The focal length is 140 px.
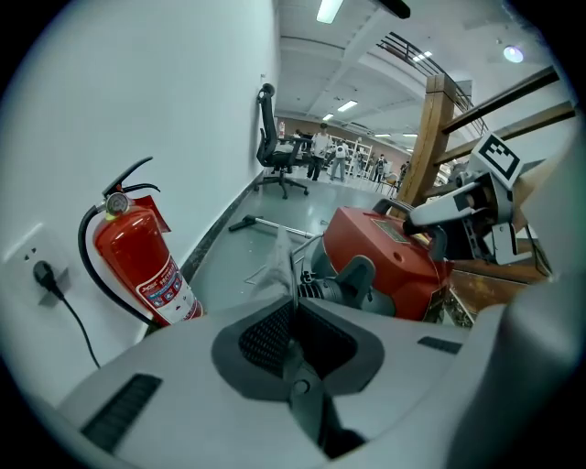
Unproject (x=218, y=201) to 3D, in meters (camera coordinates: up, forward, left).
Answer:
(0.169, 0.737, 0.429)

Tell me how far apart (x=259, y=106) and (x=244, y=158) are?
2.499 ft

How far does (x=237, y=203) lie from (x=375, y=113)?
5.00 m

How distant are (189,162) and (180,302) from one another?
0.47 m

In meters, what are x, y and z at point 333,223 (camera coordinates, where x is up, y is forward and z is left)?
(0.013, 0.211, -0.065)

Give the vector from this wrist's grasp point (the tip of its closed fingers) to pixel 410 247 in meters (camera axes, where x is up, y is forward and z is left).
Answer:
(0.032, 0.035, -0.144)

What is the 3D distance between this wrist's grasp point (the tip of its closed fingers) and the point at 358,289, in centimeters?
5.8

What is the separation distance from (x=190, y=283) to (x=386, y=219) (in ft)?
2.22

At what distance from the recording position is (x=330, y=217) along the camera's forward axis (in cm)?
122.7

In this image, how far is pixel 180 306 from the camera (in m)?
0.25

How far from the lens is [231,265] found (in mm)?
599

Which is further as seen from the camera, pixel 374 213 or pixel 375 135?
pixel 375 135

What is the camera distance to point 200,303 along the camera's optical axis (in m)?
0.36

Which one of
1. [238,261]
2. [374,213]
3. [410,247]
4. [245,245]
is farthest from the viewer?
[245,245]

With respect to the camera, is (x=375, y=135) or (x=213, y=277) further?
(x=375, y=135)

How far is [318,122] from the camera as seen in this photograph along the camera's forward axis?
14.683 feet

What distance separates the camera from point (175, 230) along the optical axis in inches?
15.49

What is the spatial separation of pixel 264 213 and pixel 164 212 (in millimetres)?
773

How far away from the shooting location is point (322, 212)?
4.221 ft

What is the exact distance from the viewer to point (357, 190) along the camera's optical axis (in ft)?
8.21

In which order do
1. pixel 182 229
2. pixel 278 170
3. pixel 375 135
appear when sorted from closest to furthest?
1. pixel 182 229
2. pixel 278 170
3. pixel 375 135

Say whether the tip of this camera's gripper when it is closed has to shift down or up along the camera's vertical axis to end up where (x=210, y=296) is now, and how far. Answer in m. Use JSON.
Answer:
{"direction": "down", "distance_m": 0.195}

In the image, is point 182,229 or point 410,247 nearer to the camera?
point 410,247

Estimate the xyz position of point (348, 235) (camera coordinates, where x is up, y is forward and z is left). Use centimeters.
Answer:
(-0.6, 17.0, -7.2)

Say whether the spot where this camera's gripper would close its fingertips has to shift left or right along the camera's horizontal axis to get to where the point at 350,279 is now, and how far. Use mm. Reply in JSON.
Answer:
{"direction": "right", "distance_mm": 50}

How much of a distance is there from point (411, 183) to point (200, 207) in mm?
1209

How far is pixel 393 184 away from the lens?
3690 mm
